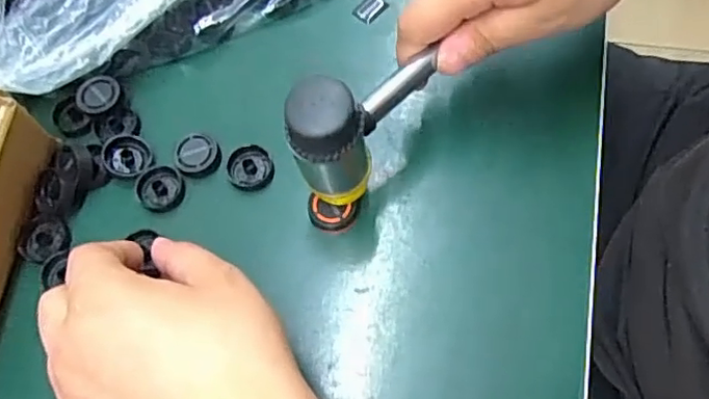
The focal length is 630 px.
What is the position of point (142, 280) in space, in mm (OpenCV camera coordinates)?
(-82, 31, 245)

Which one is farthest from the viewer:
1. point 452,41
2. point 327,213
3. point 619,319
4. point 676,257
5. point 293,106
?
point 619,319

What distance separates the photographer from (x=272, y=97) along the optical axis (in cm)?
36.9

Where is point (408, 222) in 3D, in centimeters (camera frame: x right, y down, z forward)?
(2.8, 1.2, 33.0)

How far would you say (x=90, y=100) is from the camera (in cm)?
36.1

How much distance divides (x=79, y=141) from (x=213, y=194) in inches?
3.33

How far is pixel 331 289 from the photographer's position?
321 mm

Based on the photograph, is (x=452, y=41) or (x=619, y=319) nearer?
(x=452, y=41)

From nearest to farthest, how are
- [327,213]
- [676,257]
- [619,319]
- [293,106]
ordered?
1. [293,106]
2. [327,213]
3. [676,257]
4. [619,319]

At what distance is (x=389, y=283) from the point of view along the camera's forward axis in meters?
0.319

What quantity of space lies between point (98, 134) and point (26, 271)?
85 mm

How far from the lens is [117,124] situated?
36.4 centimetres

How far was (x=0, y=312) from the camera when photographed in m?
0.328

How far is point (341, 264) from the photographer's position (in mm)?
327

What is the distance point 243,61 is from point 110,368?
214mm

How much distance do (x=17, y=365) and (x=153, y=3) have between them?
20.5 cm

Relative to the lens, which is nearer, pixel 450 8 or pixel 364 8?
pixel 450 8

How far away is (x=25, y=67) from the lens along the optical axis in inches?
13.19

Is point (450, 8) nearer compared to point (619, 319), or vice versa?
point (450, 8)

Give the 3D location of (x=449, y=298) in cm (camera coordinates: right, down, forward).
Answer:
(4.8, 5.0, 31.5)

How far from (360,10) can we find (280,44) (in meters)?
0.054

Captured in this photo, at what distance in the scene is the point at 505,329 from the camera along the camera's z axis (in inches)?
12.12
